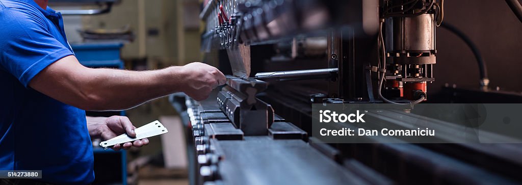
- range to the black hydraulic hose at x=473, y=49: 2.41 m
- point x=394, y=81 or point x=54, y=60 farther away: point x=394, y=81
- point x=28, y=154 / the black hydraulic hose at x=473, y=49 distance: 1.43 m
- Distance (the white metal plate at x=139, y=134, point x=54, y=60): 0.29 m
